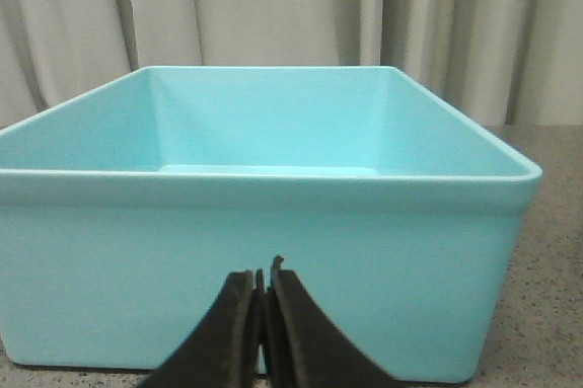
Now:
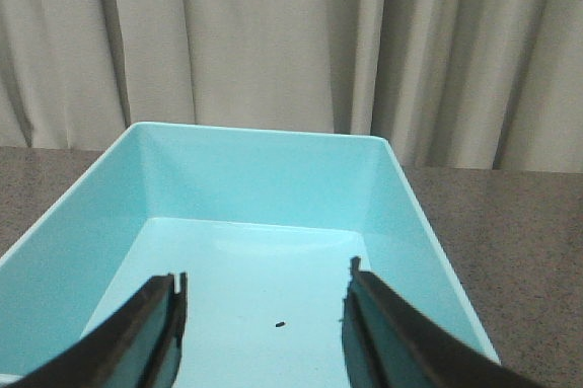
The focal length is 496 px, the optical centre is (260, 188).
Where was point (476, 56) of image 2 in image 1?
[480, 11]
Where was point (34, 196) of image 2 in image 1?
hidden
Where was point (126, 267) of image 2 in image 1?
hidden
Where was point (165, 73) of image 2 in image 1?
[174, 42]
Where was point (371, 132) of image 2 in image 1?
hidden
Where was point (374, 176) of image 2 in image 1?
[385, 106]
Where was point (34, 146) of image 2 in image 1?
hidden
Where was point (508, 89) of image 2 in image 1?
[515, 42]
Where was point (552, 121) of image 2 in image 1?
[562, 73]
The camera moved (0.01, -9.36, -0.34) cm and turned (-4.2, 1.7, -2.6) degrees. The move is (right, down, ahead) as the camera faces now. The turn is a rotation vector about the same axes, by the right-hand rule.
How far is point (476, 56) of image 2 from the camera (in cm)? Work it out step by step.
In image 1: (480, 11)
Lens distortion: small
With the camera's turn undone = (480, 11) rotated by (4.2, -1.7, 2.6) degrees = (477, -18)
Shift in y = -18 - 56 = -74 px
Pixels from centre = -18 - 188 = -206 px
Depth = (focal length × move down - pixels from centre × move ahead) / shift = (496 × (-9.36) - (-206) × (-0.34)) / (-74) = (-4642.56 - 70.04) / (-74) = -4712.6 / (-74) = 63.7 cm
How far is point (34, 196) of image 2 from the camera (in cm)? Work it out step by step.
In image 1: hidden, so can't triangulate
Estimated depth ≈ 54.4 cm
